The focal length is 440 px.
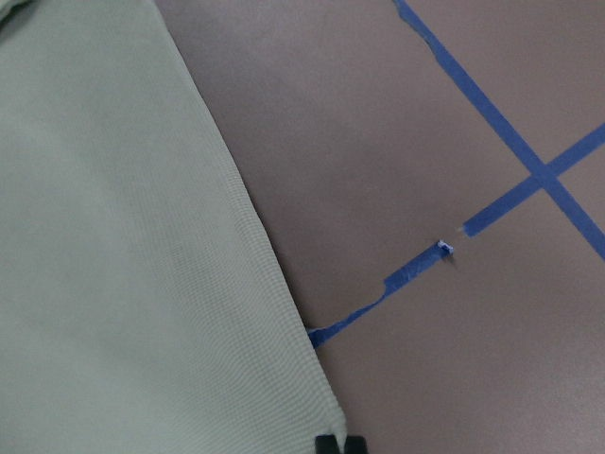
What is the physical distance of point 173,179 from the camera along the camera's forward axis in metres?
0.301

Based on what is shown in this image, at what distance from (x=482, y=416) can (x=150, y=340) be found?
0.655ft

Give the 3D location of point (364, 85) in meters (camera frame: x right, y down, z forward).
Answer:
(0.041, -0.094, 0.295)

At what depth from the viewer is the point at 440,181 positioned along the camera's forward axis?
10.96 inches

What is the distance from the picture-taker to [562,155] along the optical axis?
0.270 meters

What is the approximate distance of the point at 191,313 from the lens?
0.817ft

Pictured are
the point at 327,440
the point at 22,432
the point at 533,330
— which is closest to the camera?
the point at 327,440

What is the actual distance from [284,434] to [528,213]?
192mm

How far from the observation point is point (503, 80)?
0.282 metres

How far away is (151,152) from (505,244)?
0.242 meters

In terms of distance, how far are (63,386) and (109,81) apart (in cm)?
21.3

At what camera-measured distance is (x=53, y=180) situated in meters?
0.316

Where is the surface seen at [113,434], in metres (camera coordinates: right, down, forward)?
(-0.111, 0.122, 0.254)

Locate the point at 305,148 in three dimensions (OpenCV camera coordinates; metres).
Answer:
(0.001, -0.052, 0.295)

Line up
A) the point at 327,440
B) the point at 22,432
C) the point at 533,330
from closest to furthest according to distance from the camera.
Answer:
the point at 327,440 → the point at 533,330 → the point at 22,432

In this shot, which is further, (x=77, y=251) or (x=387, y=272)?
(x=77, y=251)

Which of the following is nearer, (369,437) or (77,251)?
(369,437)

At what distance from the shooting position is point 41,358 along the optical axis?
0.285 meters

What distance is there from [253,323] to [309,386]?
0.049 m

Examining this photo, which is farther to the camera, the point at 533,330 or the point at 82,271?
the point at 82,271

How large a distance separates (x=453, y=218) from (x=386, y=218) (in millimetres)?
41

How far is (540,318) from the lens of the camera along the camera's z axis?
258 mm

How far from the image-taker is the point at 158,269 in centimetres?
26.6
